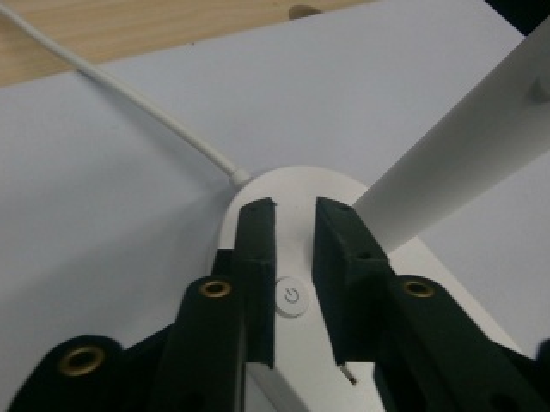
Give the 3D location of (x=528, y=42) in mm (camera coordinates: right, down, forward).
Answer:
(52, -34, 78)

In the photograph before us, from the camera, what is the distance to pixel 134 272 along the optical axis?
0.161 m

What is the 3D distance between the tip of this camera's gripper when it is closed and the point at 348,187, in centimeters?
8.4

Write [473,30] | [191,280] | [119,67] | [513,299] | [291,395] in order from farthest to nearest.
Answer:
1. [473,30]
2. [513,299]
3. [119,67]
4. [191,280]
5. [291,395]

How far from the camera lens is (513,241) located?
265 mm

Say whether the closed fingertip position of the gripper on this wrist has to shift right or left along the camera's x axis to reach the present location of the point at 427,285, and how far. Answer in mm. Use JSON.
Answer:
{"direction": "right", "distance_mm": 24}

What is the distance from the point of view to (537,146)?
0.084m

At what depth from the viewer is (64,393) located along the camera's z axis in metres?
0.050

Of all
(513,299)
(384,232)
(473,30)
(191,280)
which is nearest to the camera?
(384,232)

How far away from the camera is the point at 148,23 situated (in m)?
0.275

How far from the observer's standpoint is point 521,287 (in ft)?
0.802

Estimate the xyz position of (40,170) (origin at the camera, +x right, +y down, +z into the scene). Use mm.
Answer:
(-109, -16, 168)

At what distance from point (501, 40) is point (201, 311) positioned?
0.507m

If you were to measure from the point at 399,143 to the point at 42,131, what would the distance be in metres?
0.226

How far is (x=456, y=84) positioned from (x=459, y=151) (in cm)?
29.8

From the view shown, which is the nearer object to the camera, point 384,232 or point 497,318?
point 384,232

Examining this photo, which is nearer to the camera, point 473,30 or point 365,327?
point 365,327

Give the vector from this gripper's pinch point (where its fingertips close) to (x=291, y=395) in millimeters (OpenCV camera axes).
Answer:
(1, 61, 20)

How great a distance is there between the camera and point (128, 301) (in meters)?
0.154

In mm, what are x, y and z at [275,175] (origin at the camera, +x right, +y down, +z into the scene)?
(0, -14, 177)

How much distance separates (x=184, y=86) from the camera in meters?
0.226

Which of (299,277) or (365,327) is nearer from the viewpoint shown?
(365,327)

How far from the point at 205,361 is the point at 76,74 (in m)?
0.203

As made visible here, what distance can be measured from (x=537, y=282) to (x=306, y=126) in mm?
184

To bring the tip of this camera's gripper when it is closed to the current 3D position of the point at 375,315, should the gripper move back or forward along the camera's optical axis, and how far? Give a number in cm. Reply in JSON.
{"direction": "back", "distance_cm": 3.6}

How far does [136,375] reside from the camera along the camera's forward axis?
6.1 cm

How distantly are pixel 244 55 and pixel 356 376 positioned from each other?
0.215 metres
